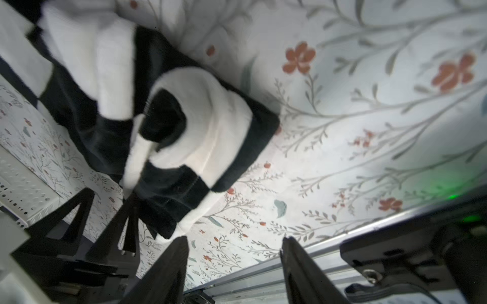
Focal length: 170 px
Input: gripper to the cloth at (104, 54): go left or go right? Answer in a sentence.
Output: To grasp the cloth at (104, 54), the jaws have to slide left.
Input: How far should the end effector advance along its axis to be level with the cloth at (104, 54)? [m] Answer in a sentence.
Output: The fingertips would come level with the cloth at (104, 54) after a forward move of 0.077 m.
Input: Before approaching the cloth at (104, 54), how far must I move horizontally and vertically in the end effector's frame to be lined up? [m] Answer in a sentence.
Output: To line the gripper up with the cloth at (104, 54) in its own frame, it should move 0.099 m left and 0.091 m up.
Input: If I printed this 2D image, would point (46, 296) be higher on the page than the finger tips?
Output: No.
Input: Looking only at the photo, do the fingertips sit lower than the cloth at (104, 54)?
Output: Yes.
